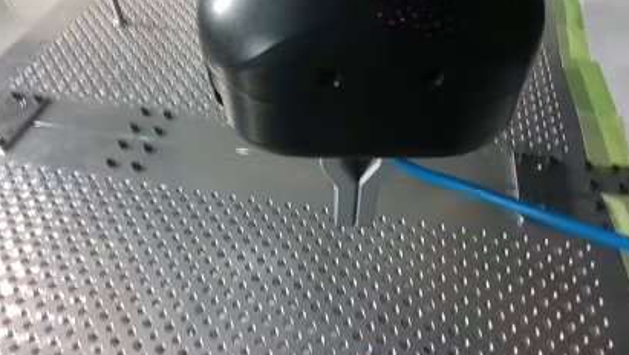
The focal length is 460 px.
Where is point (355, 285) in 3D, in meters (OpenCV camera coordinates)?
(0.038, 0.099, 0.424)

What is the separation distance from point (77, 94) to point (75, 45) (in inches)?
4.69

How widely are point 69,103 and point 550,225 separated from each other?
583 mm

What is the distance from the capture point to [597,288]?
0.420 m

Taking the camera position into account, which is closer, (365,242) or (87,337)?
(87,337)

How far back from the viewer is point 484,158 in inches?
20.97

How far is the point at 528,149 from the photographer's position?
0.543m

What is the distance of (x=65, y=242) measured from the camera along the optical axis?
1.501 feet

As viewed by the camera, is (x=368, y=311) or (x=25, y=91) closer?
(x=368, y=311)

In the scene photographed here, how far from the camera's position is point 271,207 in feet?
1.593

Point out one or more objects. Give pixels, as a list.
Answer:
- cable (496, 199)

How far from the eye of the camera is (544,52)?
672mm

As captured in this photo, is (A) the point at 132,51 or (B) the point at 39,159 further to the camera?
(A) the point at 132,51

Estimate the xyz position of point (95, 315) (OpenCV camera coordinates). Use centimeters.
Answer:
(-19.0, 12.1, 40.5)

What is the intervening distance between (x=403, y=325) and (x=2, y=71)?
62.6 centimetres

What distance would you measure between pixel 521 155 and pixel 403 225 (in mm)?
172

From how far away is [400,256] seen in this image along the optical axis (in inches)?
17.68

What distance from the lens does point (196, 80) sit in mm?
633
